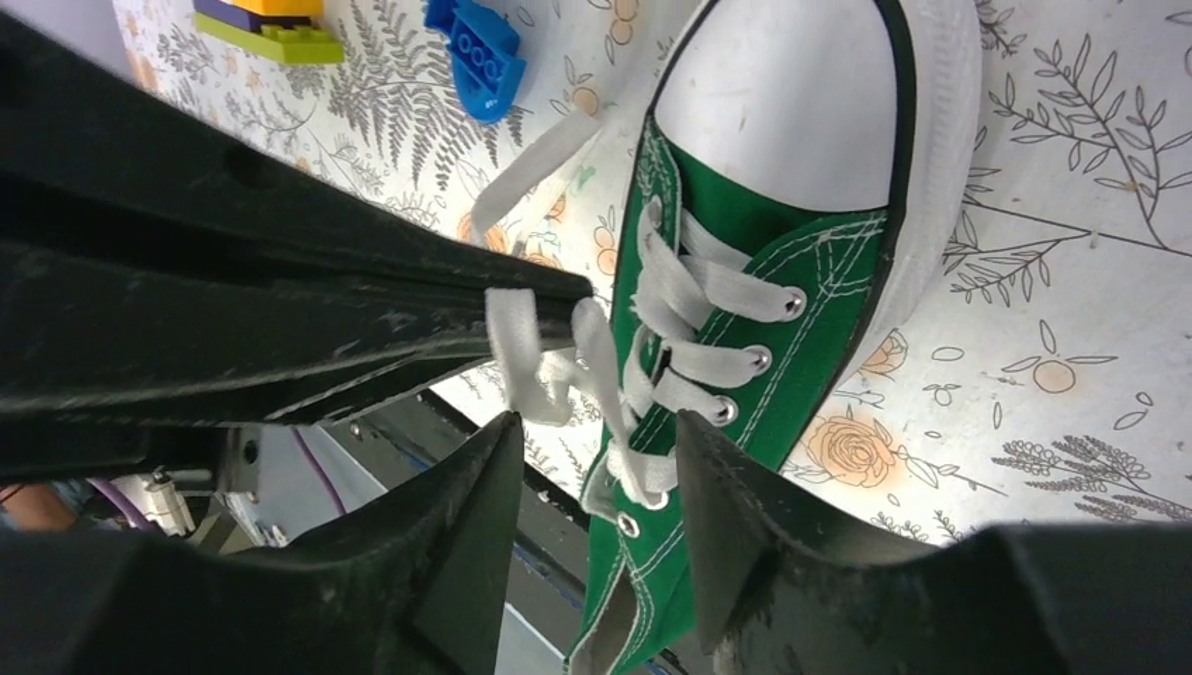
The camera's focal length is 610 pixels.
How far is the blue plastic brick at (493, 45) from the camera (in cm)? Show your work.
Physical size ≈ 2.7 cm
Edges: (453, 65), (517, 35)
Size in the image = √((517 − 453)² + (65 − 35)²) = 71 px
Depth = focal length × physical size ÷ size in the image = 610 × 2.7 ÷ 71 = 23.2 cm
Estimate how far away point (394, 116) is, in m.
0.306
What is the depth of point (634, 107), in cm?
21.3
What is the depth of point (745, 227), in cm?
15.3
